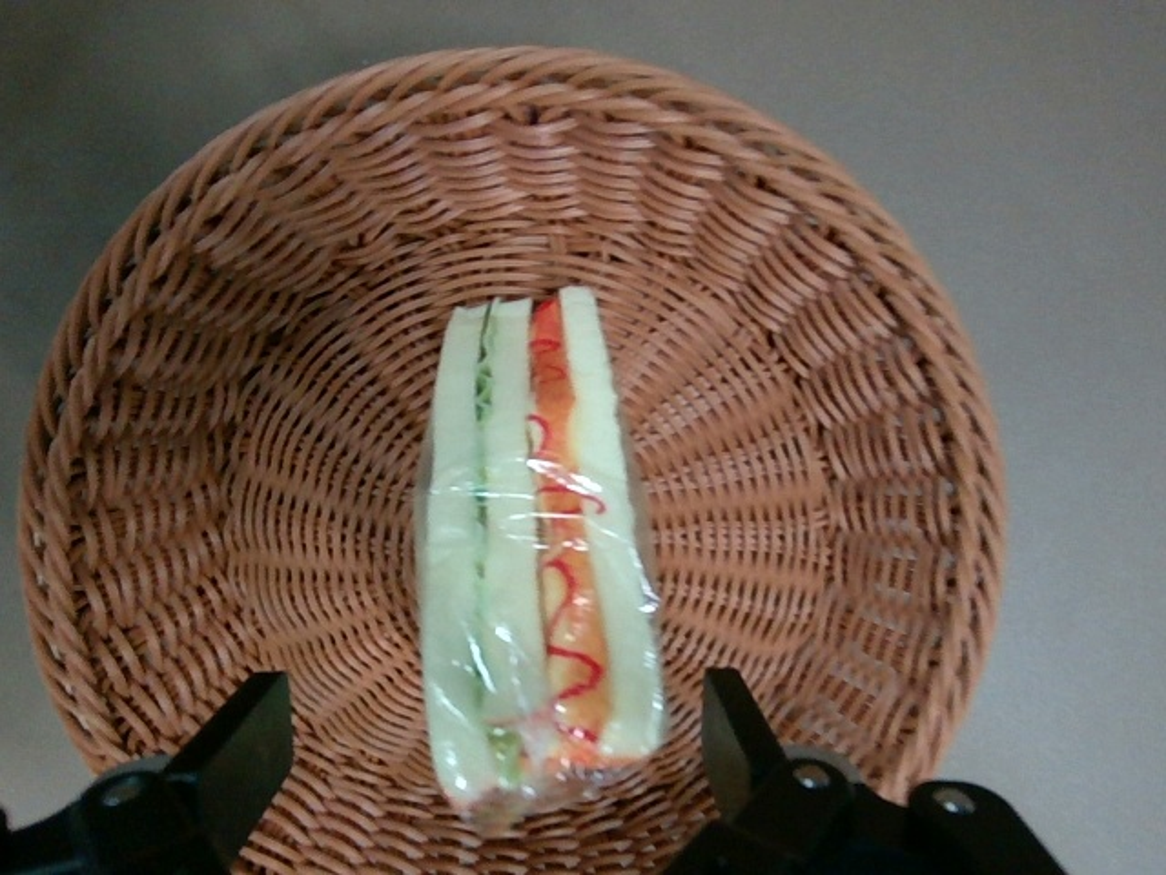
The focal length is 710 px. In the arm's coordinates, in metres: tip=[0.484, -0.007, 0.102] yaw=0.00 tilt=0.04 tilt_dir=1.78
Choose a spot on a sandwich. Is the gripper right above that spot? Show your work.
Sandwich: at (540, 549)
Going straight down, the gripper lands at: (535, 673)
Error right in the picture ≈ 0.001 m
Error up in the picture ≈ 0.028 m
Picture right, in the arm's axes = (cos(yaw), sin(yaw)) = (cos(0.00), sin(0.00)) = (1.000, 0.000)
Picture up, in the arm's axes = (-sin(yaw), cos(yaw)) = (0.000, 1.000)
Move = error right × picture right + error up × picture up = 0.001 × (1.000, 0.000) + 0.028 × (0.000, 1.000) = (0.001, 0.028) m
New position = tip + move = (0.484, -0.007) + (0.001, 0.028) = (0.485, 0.021) m
Distance to move = √(0.001² + 0.028²) = 0.028 m
Lined up (within 0.02 m)? 0.028 ≥ 0.02, so no
